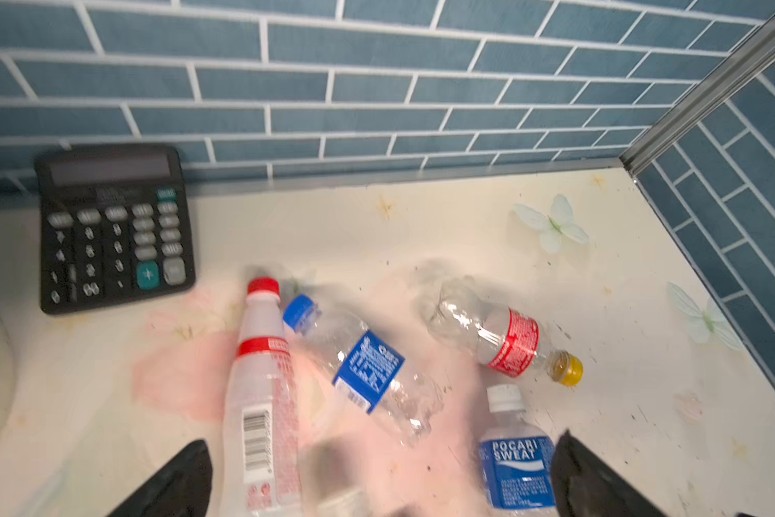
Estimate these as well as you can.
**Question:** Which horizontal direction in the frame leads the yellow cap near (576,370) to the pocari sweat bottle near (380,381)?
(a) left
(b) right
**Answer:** (a) left

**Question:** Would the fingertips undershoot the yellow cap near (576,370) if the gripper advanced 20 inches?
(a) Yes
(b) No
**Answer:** (b) No

